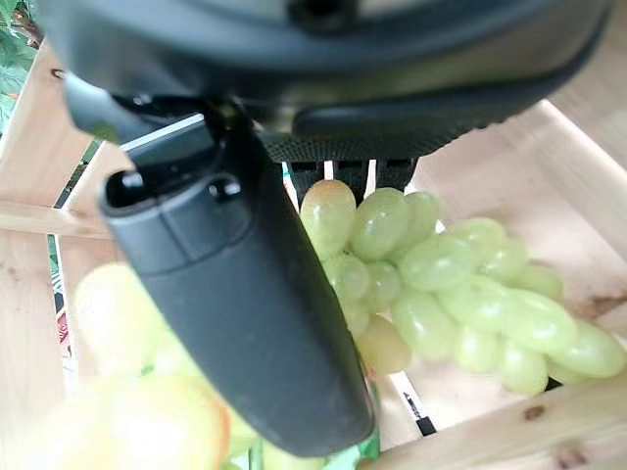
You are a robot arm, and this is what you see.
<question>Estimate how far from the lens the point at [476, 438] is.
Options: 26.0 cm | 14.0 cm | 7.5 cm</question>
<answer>14.0 cm</answer>
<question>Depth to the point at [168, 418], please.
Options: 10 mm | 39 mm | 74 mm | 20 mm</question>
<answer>74 mm</answer>
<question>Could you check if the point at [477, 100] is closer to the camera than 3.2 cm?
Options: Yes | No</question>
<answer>No</answer>
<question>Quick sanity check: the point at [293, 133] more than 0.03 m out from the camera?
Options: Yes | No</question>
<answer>Yes</answer>
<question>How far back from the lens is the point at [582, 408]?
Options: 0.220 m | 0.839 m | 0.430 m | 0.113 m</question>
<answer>0.113 m</answer>
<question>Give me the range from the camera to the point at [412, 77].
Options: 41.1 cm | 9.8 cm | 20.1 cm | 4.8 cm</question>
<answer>4.8 cm</answer>
